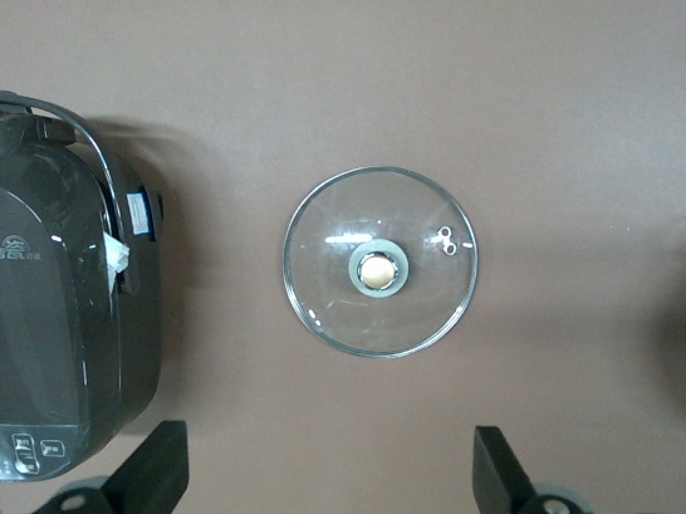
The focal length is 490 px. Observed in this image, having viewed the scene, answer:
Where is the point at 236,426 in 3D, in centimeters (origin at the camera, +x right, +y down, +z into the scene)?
(-14.4, 23.0, 66.0)

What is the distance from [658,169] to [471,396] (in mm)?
356

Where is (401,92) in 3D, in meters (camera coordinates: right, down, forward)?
(0.069, -0.195, 0.577)

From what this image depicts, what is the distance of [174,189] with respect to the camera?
0.622 metres

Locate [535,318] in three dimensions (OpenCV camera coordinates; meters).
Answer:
(0.241, 0.077, 0.597)

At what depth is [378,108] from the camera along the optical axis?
583 millimetres

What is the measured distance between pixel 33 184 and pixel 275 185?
0.256 metres

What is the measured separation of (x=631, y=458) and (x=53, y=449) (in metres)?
0.673

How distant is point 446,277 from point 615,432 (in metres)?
0.301

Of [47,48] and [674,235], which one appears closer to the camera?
[674,235]

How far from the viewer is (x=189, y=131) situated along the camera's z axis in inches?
24.01

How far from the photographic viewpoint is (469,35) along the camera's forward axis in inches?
22.09

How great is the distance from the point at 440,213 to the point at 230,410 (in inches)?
15.02

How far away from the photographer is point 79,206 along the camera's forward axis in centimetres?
46.5

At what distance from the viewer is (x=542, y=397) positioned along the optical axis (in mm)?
610

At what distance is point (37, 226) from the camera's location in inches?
16.74

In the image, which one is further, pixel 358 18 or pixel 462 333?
pixel 462 333

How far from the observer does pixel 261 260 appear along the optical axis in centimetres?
62.4

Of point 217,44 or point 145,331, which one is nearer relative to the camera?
point 145,331

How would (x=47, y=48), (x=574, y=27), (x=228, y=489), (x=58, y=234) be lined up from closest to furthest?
(x=58, y=234) → (x=574, y=27) → (x=47, y=48) → (x=228, y=489)

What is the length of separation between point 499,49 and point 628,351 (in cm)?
40.1

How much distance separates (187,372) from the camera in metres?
0.656

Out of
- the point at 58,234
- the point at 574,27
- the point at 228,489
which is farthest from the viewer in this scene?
the point at 228,489
